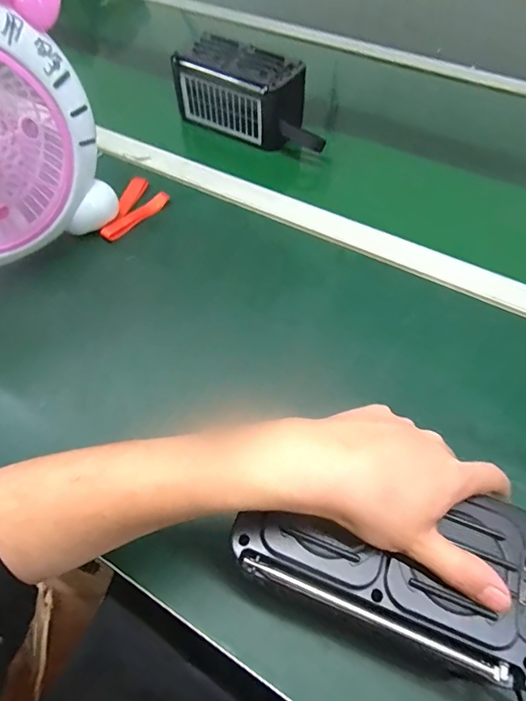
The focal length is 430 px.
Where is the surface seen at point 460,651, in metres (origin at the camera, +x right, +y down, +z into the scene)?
(0.104, 0.158, 0.228)

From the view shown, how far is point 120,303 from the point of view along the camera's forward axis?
468mm

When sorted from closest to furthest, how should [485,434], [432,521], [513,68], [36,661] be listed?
[432,521]
[485,434]
[36,661]
[513,68]

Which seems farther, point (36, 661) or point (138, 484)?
point (36, 661)

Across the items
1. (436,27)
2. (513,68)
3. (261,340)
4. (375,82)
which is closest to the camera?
(261,340)

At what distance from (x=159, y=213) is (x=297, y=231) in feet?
0.575

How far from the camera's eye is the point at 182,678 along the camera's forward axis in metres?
0.431

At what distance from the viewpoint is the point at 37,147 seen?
492mm

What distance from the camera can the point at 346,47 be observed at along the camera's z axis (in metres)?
1.059

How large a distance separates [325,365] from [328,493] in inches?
8.88

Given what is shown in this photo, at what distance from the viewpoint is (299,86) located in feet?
1.966

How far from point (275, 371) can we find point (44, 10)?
39.9 centimetres

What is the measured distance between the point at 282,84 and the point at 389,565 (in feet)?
1.830

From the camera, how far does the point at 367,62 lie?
1.099 meters

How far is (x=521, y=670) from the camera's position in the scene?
21.9 cm

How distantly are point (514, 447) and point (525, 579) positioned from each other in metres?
0.161

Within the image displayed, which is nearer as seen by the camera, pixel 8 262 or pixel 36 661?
pixel 8 262

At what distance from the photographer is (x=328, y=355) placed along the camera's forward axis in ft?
1.430

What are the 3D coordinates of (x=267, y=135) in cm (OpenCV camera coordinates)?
(0.7, -29.9, 60.4)

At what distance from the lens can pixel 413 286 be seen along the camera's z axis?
0.472 m

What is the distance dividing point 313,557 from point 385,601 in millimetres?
44

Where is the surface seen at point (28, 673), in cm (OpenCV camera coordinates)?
(-28.5, 39.3, 52.9)
